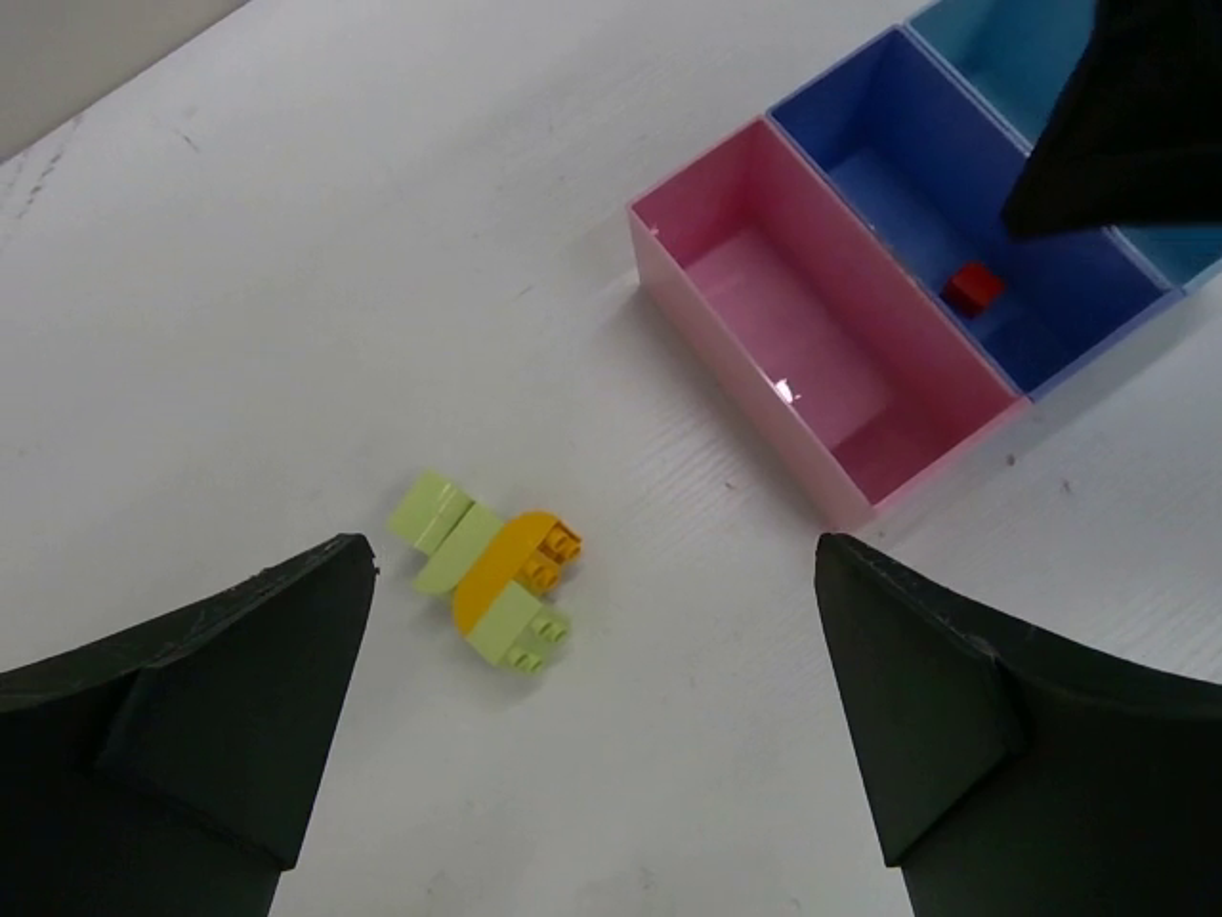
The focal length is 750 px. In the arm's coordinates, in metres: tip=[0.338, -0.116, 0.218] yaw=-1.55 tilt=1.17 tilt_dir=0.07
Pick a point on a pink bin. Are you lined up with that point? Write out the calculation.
Pink bin: pixel (850, 371)
Where the gripper would land if lowered straight down: (658, 627)
Error right in the image ≈ 0.097 m
Error up in the image ≈ 0.120 m
Image right, in the arm's axes = (cos(yaw), sin(yaw)) = (cos(-1.55), sin(-1.55)) = (0.021, -1.000)
Image up, in the arm's axes = (-sin(yaw), cos(yaw)) = (1.000, 0.021)
Move = error right × image right + error up × image up = 0.097 × (0.021, -1.000) + 0.120 × (1.000, 0.021) = (0.122, -0.094) m
Target = tip + move = (0.338, -0.116) + (0.122, -0.094) = (0.460, -0.210) m
Distance to move = √(0.122² + (-0.094)²) = 0.154 m
Lined up (within 0.02 m)? 0.154 ≥ 0.02, so no
